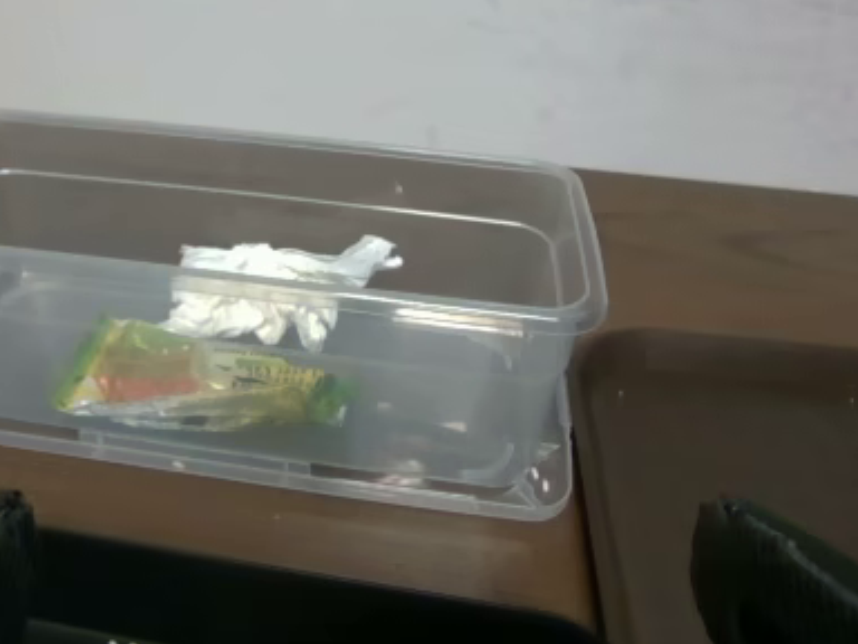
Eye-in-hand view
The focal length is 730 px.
- the crumpled tissue located at [278, 287] distance from fingertips (inches): 7
- the snack wrapper located at [204, 376] left/right of gripper: left
- fingers to the snack wrapper located at [204, 376] forward along the gripper's pointing direction (inches): 7
